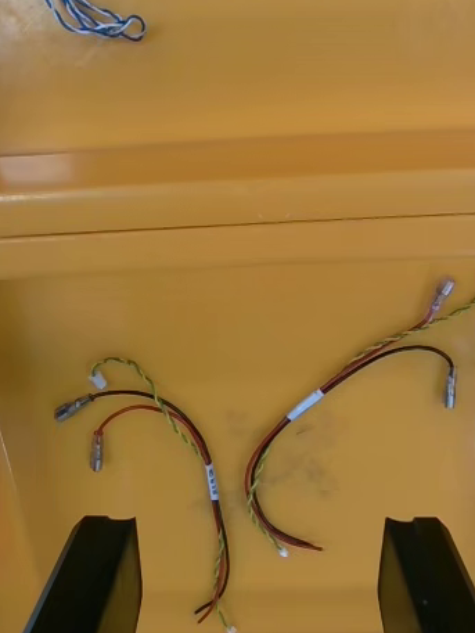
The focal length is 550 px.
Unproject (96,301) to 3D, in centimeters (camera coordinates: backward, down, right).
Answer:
(-26.6, -0.8, -6.7)

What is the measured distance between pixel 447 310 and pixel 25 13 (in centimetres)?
22.5

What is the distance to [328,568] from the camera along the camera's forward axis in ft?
1.084

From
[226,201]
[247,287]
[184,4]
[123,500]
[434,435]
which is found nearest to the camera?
[226,201]

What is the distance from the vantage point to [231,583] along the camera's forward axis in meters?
0.339

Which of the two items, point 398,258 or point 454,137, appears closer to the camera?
point 398,258

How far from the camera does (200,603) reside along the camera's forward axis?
1.142ft

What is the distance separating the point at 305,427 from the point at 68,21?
218mm

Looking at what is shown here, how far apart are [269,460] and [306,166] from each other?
172 millimetres

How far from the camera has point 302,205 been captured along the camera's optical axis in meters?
0.177

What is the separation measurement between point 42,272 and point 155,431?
0.130 meters

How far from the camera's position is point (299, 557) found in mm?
328

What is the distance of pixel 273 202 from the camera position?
0.581ft

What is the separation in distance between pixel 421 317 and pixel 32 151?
0.193 meters

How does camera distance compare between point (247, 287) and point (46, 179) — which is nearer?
point (46, 179)

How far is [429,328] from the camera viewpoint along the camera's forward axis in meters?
0.262

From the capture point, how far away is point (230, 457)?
0.985 ft

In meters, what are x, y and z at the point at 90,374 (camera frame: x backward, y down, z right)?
(-0.283, 0.029, -0.074)

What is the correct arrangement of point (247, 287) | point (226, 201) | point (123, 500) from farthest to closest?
point (123, 500) > point (247, 287) > point (226, 201)

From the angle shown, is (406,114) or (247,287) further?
(247,287)

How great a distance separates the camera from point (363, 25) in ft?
0.676

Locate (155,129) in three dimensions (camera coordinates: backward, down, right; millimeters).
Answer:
(-229, -80, -35)

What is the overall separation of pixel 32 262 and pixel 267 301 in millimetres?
111
